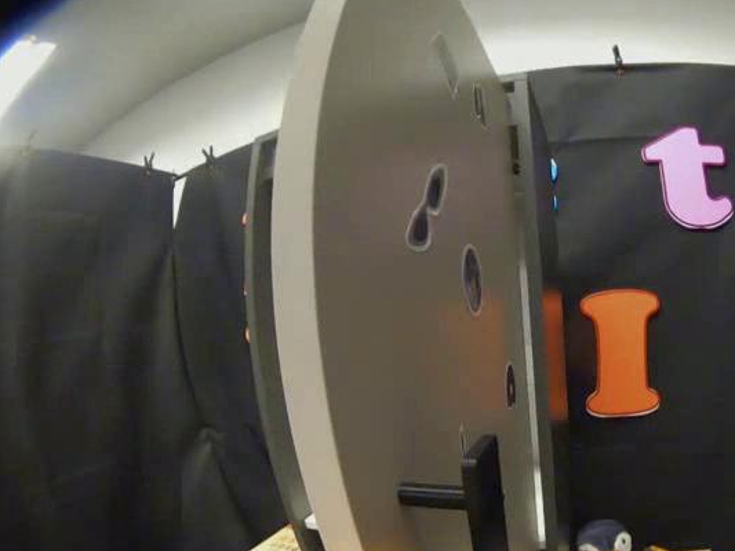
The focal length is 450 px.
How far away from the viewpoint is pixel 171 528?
105.4 centimetres

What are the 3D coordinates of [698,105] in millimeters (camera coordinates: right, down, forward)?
(688, -518, 787)

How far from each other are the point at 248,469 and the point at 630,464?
1053mm

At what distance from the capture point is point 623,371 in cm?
79.1

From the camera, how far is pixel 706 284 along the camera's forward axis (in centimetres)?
72.9

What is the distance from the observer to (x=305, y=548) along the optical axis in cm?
53.6

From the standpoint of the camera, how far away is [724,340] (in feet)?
2.27

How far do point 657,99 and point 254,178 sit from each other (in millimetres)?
882

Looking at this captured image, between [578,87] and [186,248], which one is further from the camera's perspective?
[186,248]

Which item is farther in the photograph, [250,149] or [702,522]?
[250,149]

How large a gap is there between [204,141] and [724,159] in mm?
1627

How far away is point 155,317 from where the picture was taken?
52.09 inches

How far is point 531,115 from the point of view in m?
0.45

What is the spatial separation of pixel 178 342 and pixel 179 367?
87 millimetres

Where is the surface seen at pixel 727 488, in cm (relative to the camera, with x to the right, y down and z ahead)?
(73.5, 50.2, 62.0)

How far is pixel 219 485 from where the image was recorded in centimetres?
119.6

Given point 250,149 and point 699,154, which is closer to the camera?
point 699,154

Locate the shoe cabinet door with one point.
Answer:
[375,314]
